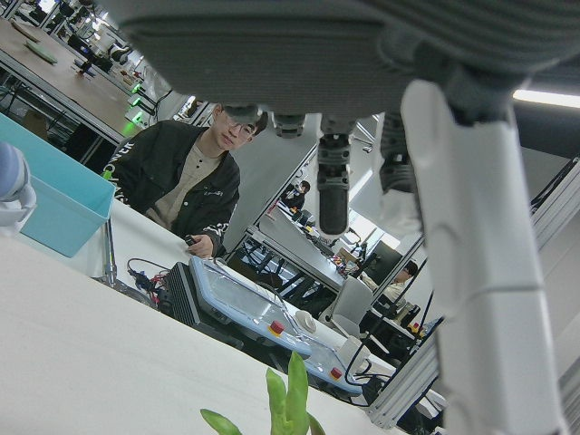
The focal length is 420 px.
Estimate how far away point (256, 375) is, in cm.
69.6
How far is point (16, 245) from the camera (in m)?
0.54
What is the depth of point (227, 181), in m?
1.72
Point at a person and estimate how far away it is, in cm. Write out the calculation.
Pixel: (195, 182)
Opposite edges: (124, 141), (239, 186)
Size in the image = √((239 - 124)² + (186 - 141)²) = 123 px
True size ≈ 47.4 cm
Distance from the camera = focal length × true size / size in the image = 420 × 47.4 / 123 = 161.9 cm
